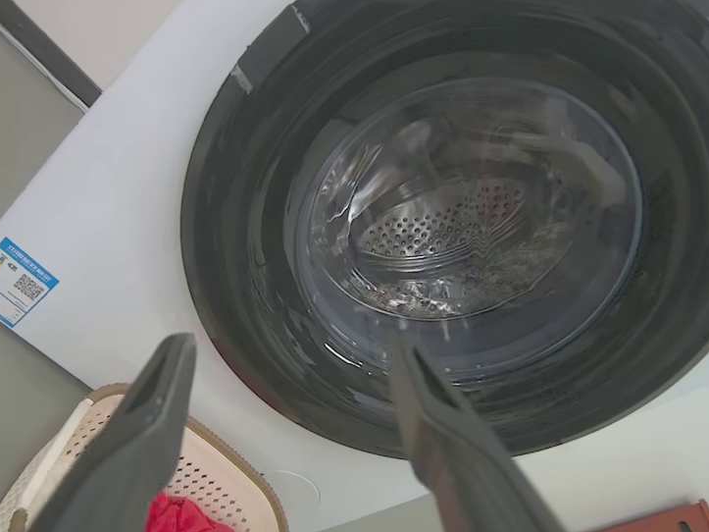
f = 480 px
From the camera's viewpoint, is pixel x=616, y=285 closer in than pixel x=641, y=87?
no

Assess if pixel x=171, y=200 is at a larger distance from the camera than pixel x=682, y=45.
yes

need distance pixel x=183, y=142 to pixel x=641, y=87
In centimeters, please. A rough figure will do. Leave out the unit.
37

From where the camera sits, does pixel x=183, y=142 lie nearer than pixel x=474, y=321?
yes

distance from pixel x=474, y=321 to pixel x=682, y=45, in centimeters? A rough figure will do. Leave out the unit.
31

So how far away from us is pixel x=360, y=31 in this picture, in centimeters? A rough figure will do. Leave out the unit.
37

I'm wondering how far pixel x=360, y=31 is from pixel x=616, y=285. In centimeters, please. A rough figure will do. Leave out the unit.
35

